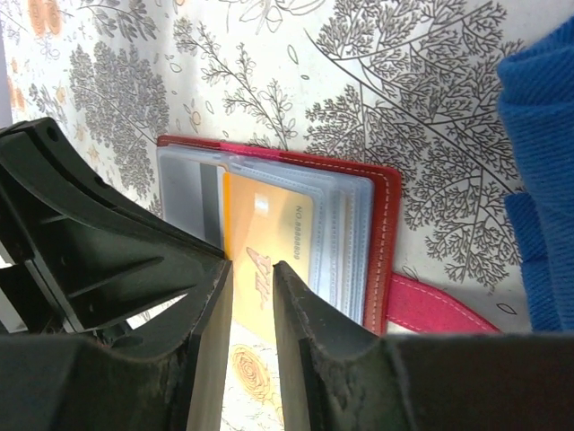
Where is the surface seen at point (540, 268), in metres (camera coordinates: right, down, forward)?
(0.071, 0.015, 0.115)

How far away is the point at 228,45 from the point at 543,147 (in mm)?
145

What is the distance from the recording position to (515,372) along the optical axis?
0.107 feet

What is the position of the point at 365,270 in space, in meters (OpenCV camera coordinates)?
(0.031, 0.022, 0.156)

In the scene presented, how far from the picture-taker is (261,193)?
0.176 meters

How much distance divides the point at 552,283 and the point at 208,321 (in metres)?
0.086

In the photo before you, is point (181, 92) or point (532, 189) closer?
point (532, 189)

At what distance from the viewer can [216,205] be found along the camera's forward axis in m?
0.201

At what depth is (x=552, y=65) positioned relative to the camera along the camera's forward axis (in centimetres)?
8.3

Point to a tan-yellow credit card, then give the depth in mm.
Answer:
[265, 233], 183 mm

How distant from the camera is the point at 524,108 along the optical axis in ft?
0.287

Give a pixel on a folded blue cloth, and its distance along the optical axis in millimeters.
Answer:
(569,180), 84 millimeters

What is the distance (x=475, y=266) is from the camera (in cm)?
13.5

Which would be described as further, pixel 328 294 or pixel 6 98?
pixel 6 98

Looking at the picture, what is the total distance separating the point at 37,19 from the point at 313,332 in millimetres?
406

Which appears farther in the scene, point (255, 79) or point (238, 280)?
point (238, 280)

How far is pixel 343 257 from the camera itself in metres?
0.159

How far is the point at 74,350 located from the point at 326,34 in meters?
0.147

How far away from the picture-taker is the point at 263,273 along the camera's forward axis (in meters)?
0.191
